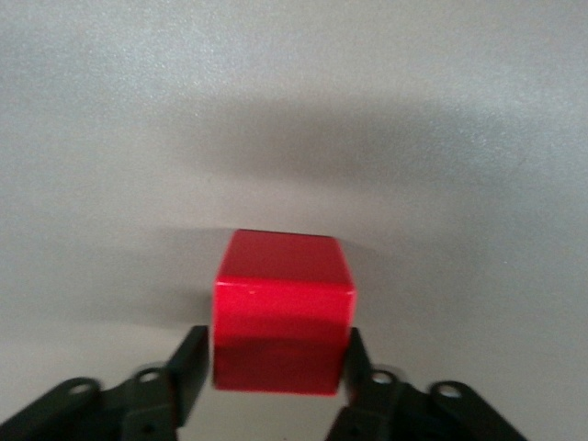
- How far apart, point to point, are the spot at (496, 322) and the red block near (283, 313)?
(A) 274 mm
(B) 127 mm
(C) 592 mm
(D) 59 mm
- B
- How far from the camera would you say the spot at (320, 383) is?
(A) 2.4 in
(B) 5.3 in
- B
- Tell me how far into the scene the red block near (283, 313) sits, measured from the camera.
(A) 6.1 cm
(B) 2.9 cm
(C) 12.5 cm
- C
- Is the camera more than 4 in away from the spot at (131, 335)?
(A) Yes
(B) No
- A
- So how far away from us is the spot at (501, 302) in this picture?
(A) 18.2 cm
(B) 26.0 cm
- A
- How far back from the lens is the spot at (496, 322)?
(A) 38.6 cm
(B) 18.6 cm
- B
